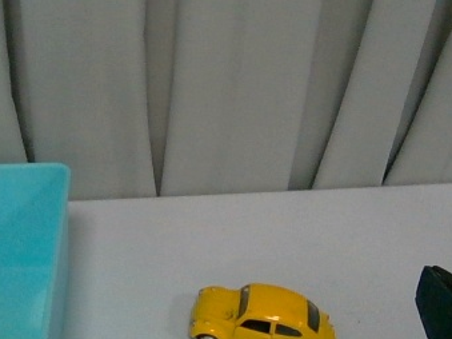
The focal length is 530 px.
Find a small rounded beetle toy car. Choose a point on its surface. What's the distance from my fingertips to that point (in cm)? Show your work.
Where the fingertips would meet: at (194, 268), depth ≈ 10.2 cm
Small rounded beetle toy car: at (262, 320), depth ≈ 37.3 cm
Ahead = object depth - fingertip depth = 37.3 - 10.2 = 27.1 cm
Right of the fingertips ≈ 7.1 cm
Down from the fingertips ≈ 9.4 cm
Distance = √(ahead² + right² + down²) = √(27.1² + 7.1² + 9.4²) = 29.5 cm
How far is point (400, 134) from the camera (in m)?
0.552
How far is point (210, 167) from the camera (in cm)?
53.6
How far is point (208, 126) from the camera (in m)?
0.503
